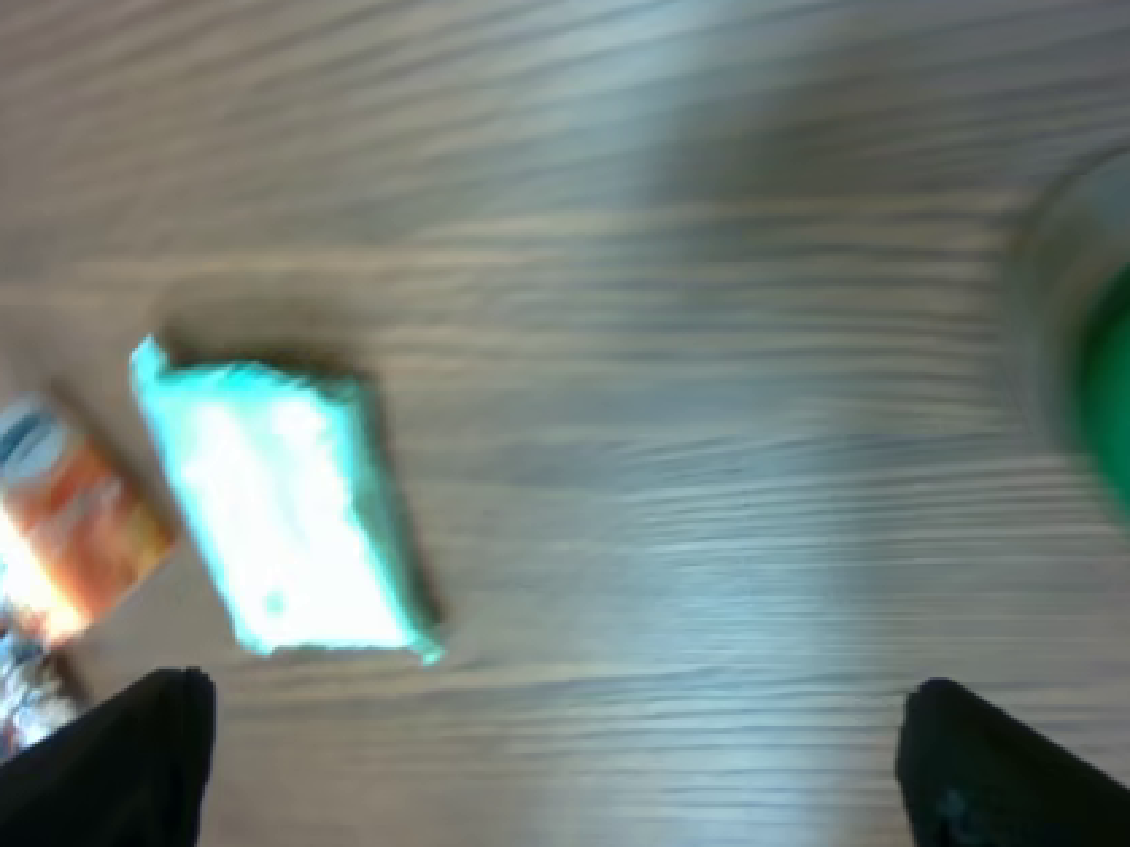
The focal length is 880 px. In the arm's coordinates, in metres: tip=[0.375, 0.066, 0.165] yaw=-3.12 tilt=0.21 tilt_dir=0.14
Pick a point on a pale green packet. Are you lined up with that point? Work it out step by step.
Pale green packet: pixel (265, 432)
Where the gripper would land: (690, 262)
Offset right in the picture ~ -0.124 m
Offset up in the picture ~ -0.054 m
Picture right, in the arm's axes = (cos(yaw), sin(yaw)) = (cos(-3.12), sin(-3.12)) = (-1.000, -0.022)
Picture up, in the arm's axes = (-sin(yaw), cos(yaw)) = (0.022, -1.000)
Move = offset right * picture right + offset up * picture up = -0.124 * (-1.000, -0.022) + (-0.054) * (0.022, -1.000) = (0.123, 0.057) m
New position = tip + move = (0.375, 0.066) + (0.123, 0.057) = (0.498, 0.123) m
Length of the move = sqrt(0.123**2 + 0.057**2) = 0.136 m
Lined up (within 0.02 m)? 0.136 >= 0.02, so no
